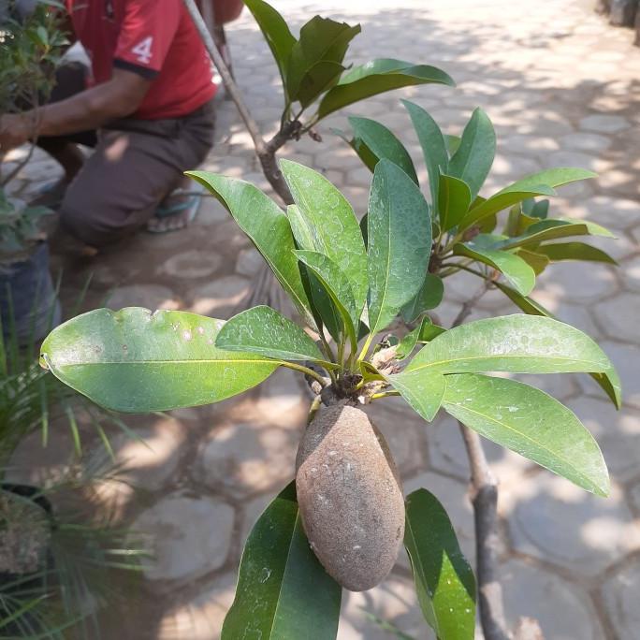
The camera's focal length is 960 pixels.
Euclidean the hexagonal paver at [547, 603]–the flip-flop sandal at [179, 210] ... 1.43 m.
the flip-flop sandal at [179, 210] camera depth ... 2.45 m.
distance from camera to the gray trousers at [126, 166] ... 2.19 m.
camera-nearest of the hexagonal paver at [547, 603] and point [555, 343] ... Point [555, 343].
d_depth(point [593, 192], point [206, 348]) ... 1.66 m.
point [457, 493] depth from viewpoint ... 1.56 m.
straight-line distance point [593, 192] to the gray trousers at [126, 166] ... 1.15 m.
